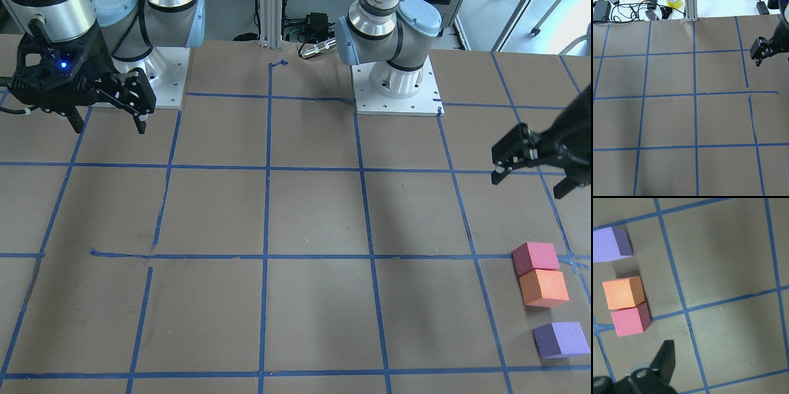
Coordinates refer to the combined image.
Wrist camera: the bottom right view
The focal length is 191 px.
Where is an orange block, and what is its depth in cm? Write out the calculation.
Location: (622, 292)
Opposite edges: (621, 278), (627, 308)
Size in the image = sqrt((627 - 621)**2 + (308 - 278)**2) = 31 px
Physical size ~ 6.5 cm
Distance from the camera = focal length * physical size / size in the image = 191 * 6.5 / 31 = 40.0 cm
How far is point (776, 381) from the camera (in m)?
0.54
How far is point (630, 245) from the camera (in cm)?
43.6
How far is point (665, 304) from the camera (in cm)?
47.2
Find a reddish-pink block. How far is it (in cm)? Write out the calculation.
Location: (628, 319)
Opposite edges: (628, 308), (635, 333)
Size in the image = sqrt((635 - 628)**2 + (333 - 308)**2) = 26 px
Physical size ~ 6.0 cm
Distance from the camera = focal length * physical size / size in the image = 191 * 6.0 / 26 = 44.1 cm
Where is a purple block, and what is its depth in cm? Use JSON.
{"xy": [607, 243], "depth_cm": 37.5}
